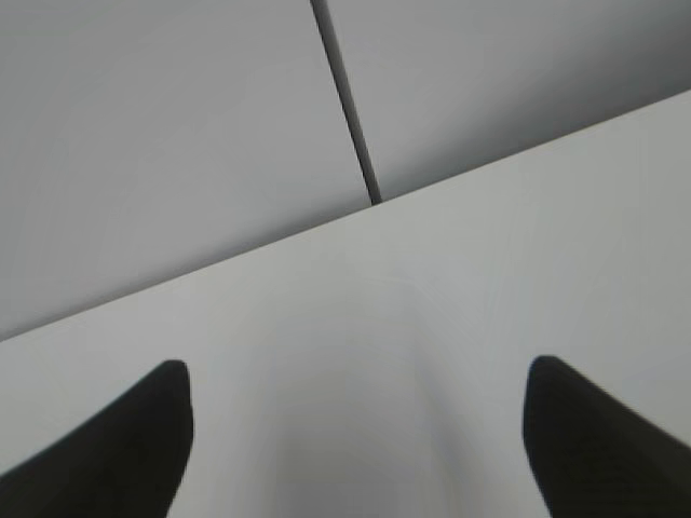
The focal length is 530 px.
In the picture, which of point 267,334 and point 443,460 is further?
point 267,334

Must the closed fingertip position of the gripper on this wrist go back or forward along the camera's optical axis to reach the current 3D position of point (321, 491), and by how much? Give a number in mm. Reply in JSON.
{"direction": "forward", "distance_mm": 157}

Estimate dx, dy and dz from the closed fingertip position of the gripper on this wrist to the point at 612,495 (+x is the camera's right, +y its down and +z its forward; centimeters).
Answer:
(3.9, 0.5, -3.6)

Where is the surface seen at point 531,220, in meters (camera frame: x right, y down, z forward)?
(0.122, -0.014, 0.349)

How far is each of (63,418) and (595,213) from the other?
1.197ft

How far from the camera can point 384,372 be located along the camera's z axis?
308mm

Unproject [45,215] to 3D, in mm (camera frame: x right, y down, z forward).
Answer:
(-205, -18, 367)

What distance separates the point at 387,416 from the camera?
293 mm

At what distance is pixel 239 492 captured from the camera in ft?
0.941

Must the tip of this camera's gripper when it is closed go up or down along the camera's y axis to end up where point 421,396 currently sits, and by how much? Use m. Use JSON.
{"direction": "down", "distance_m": 0.051}

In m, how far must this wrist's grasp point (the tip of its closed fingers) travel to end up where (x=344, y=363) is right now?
0.202

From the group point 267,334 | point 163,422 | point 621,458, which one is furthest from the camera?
point 267,334

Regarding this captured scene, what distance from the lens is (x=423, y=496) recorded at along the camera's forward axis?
0.865 ft

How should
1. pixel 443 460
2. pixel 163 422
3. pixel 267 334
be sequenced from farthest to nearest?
pixel 267 334, pixel 443 460, pixel 163 422

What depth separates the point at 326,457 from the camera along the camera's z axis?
0.942ft

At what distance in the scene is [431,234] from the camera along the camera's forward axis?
362 mm

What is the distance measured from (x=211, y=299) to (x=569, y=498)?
307 millimetres

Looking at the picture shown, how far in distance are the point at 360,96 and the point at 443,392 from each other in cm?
20.0

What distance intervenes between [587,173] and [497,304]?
120 millimetres

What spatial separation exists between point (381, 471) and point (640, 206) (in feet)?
0.740

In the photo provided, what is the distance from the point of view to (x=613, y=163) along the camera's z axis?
36.2 centimetres

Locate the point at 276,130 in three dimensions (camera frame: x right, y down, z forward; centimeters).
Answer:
(-4.7, -7.6, 36.5)

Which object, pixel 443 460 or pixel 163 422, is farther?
pixel 443 460

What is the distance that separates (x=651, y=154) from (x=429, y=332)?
196 mm

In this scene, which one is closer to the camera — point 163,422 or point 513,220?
point 163,422

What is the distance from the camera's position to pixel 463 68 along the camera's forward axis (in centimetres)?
36.5

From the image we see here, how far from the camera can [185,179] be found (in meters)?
0.374
